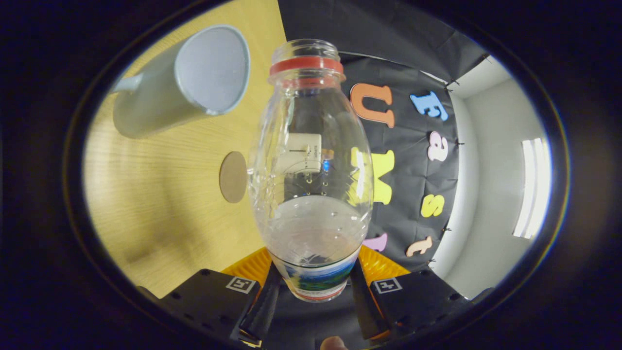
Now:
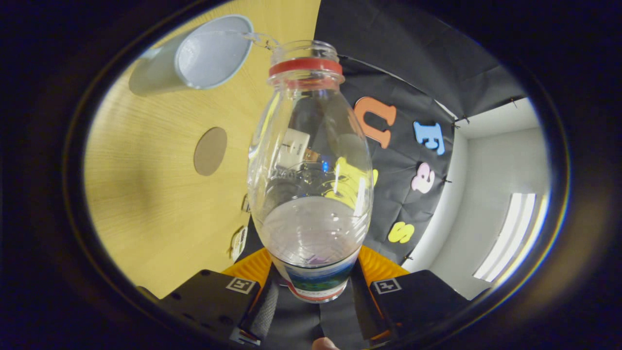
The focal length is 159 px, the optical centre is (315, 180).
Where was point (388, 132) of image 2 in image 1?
[390, 111]
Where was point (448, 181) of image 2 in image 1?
[460, 143]
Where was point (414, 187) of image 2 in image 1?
[431, 158]
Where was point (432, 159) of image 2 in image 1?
[439, 126]
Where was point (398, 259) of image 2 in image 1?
[436, 233]
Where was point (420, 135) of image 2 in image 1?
[420, 106]
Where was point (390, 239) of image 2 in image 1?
[424, 214]
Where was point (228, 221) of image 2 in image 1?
hidden
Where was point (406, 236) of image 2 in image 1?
[438, 207]
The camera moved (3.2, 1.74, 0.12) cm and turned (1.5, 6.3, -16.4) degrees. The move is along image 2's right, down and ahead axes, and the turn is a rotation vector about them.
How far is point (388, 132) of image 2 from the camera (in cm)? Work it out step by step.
In image 1: (390, 111)
Lens distortion: too large to triangulate
Depth ≈ 91.7 cm
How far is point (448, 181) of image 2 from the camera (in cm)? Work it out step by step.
In image 1: (460, 143)
Lens distortion: too large to triangulate
Depth ≈ 115.5 cm
